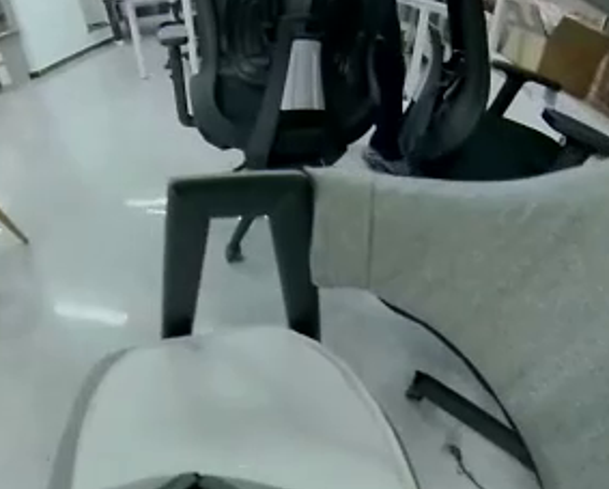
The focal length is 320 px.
Operator: I want to know how far the surface at [44, 457] is from the camera. Reply in plain English.
Robot: The picture puts the surface at [44, 457] at a depth of 0.504 m.
Operator: Distance from camera to the surface at [186, 39]: does it exceed 0.48 m? Yes or no?
Robot: yes
Operator: What distance separates the surface at [345, 272] from the camera? Reply in plain English.
Robot: The camera depth at the surface at [345, 272] is 0.296 m.
Operator: Range to the surface at [425, 199]? Reply in plain English.
Robot: The camera is separated from the surface at [425, 199] by 0.250 m.
Operator: what is distance of the surface at [44, 48] to the camera
Reply in plain English.
Robot: From where the picture was taken, the surface at [44, 48] is about 3.381 m away.
Operator: Looking at this photo, what's the depth of the surface at [31, 194]? Reply in plain English.
Robot: The range from the camera to the surface at [31, 194] is 1.311 m.
Operator: Depth estimate for the surface at [156, 154], please. Reply in plain English.
Robot: Measured from the camera, the surface at [156, 154] is 1.638 m away.
